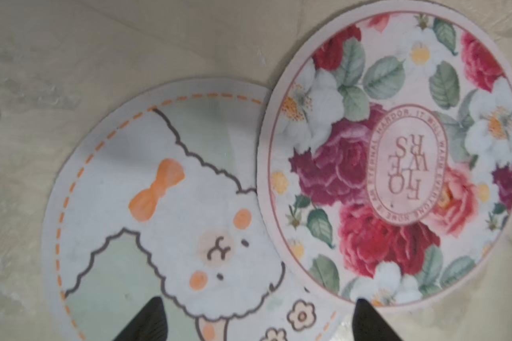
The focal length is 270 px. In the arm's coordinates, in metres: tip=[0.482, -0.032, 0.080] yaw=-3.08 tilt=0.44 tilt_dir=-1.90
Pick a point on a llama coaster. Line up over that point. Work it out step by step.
Llama coaster: pixel (161, 228)
Spot straight below the gripper: (254, 252)
Gap right in the image ≈ -0.050 m
Gap up in the image ≈ 0.015 m
Image right, in the arm's axes = (cos(yaw), sin(yaw)) = (cos(-3.08), sin(-3.08)) = (-0.998, -0.062)
Image up, in the arm's axes = (-sin(yaw), cos(yaw)) = (0.062, -0.998)
Move = gap right × image right + gap up × image up = -0.050 × (-0.998, -0.062) + 0.015 × (0.062, -0.998) = (0.051, -0.012) m
Goal = tip + move = (0.482, -0.032) + (0.051, -0.012) = (0.533, -0.044) m
Length of the move = √(0.051² + (-0.012)²) = 0.052 m
Lined up to begin with (within 0.02 m)? 0.052 ≥ 0.02, so no
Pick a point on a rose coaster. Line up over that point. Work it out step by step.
Rose coaster: pixel (392, 154)
Spot straight below the gripper: (254, 252)
Gap right in the image ≈ 0.081 m
Gap up in the image ≈ 0.051 m
Image right, in the arm's axes = (cos(yaw), sin(yaw)) = (cos(-3.08), sin(-3.08)) = (-0.998, -0.062)
Image up, in the arm's axes = (-sin(yaw), cos(yaw)) = (0.062, -0.998)
Move = gap right × image right + gap up × image up = 0.081 × (-0.998, -0.062) + 0.051 × (0.062, -0.998) = (-0.078, -0.056) m
Goal = tip + move = (0.482, -0.032) + (-0.078, -0.056) = (0.404, -0.088) m
Length of the move = √((-0.078)² + (-0.056)²) = 0.096 m
Lined up to begin with (within 0.02 m)? 0.096 ≥ 0.02, so no
